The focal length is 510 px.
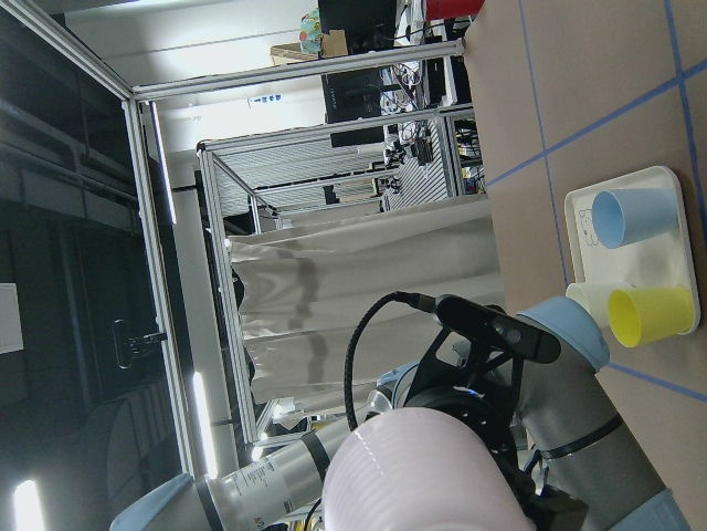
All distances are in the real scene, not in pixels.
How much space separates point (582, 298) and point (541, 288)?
37.9 cm

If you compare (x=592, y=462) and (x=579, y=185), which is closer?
(x=592, y=462)

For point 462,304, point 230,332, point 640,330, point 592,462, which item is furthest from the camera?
point 230,332

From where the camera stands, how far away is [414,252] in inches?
78.20

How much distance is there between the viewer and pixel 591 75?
79.2cm

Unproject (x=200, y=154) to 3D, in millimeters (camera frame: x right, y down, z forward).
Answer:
(-613, -435, 2030)

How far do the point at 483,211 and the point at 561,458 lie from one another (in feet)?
5.20

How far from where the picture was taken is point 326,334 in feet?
6.52

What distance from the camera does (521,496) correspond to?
0.30 metres

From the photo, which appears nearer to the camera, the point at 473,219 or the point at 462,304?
the point at 462,304

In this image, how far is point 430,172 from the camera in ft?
7.39

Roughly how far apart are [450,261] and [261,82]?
989 mm

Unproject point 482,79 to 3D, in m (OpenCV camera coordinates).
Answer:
(0.322, -0.466, 1.291)

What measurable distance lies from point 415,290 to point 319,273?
0.38 metres

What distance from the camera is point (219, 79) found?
1383 millimetres

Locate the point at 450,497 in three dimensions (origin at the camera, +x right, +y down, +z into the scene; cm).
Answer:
(4.0, 9.7, 21.2)

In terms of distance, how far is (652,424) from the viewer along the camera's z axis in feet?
2.57

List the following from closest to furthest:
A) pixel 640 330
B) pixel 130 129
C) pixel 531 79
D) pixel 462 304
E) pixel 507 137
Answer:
pixel 462 304
pixel 640 330
pixel 531 79
pixel 507 137
pixel 130 129

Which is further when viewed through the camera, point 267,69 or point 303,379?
point 303,379

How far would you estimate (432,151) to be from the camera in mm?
2142

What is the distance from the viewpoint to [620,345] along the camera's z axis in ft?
2.75

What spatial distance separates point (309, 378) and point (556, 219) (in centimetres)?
127.1

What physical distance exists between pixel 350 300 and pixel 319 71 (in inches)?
35.70
